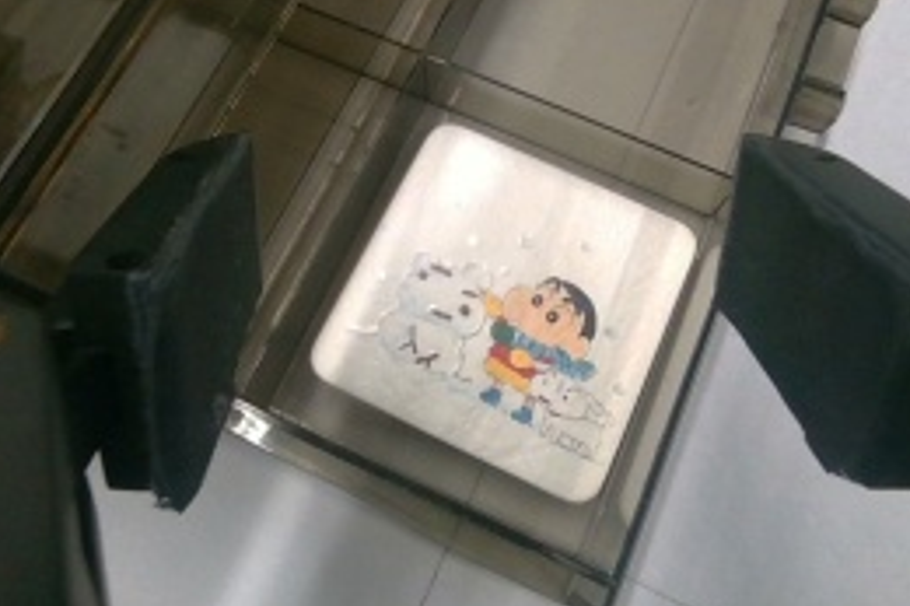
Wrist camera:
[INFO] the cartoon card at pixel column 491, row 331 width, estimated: 5.9 cm
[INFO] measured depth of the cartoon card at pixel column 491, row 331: 14.8 cm
